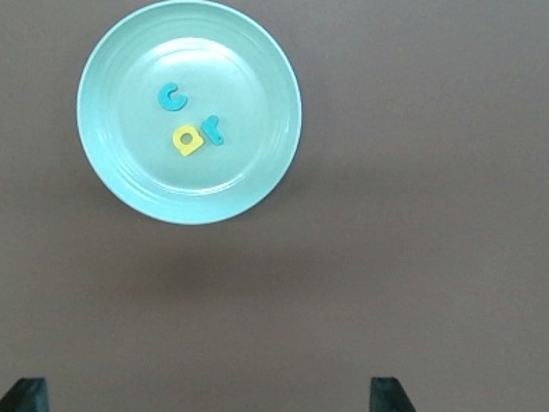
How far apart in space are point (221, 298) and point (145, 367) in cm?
10.8

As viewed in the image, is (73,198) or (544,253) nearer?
(73,198)

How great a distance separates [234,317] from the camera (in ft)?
1.787

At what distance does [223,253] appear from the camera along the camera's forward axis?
0.529m

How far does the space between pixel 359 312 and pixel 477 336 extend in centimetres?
12.3

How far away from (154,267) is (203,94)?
17.4 centimetres

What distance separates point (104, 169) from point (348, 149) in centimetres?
22.4

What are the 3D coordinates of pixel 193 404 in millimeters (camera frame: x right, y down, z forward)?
(-84, 204, 566)

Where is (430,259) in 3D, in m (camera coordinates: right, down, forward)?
(0.150, 0.052, 0.541)

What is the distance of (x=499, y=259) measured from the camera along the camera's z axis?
54.5 centimetres

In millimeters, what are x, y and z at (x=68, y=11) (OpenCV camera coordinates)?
(-184, -173, 469)

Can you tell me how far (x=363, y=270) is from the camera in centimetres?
54.0

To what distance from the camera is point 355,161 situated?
0.514m

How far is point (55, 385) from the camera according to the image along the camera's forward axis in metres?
0.553

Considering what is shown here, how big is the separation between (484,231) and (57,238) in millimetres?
413

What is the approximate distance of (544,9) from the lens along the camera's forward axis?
1.609 ft

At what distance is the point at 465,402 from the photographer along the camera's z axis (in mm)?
580

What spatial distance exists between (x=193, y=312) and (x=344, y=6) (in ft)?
1.059

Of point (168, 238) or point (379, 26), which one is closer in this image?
point (379, 26)

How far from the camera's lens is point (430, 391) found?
1.887 ft

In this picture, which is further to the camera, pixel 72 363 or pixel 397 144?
pixel 72 363
